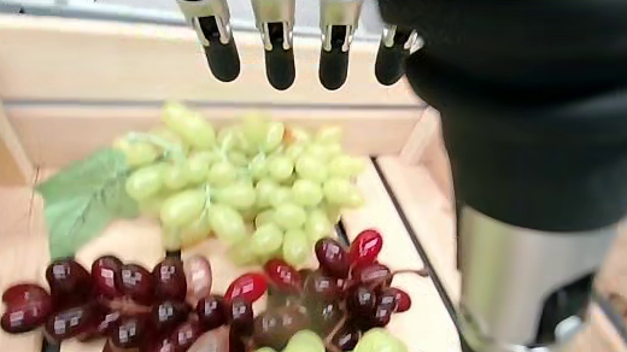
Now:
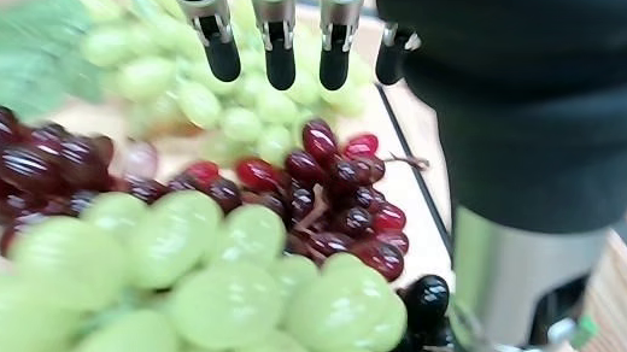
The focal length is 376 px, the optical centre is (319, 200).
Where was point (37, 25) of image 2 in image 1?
[87, 175]
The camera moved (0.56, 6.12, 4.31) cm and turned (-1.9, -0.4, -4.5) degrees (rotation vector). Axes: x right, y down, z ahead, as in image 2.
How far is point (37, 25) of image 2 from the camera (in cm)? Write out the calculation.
Same point in image 1: (87, 175)
Lens distortion: small
Without the rotation = (87, 175) rotated by (1.9, 0.4, 4.5) degrees = (93, 145)
Disparity in y = 145 - 25 = 120 px
Pixels from centre = 145 - 200 = -55 px
Depth = (focal length · move down - pixels from centre · move ahead) / disparity = (376 · 6.12 - (-55) · 4.31) / 120 = (2301.12 - (-237.05)) / 120 = 2538.17 / 120 = 21.2 cm
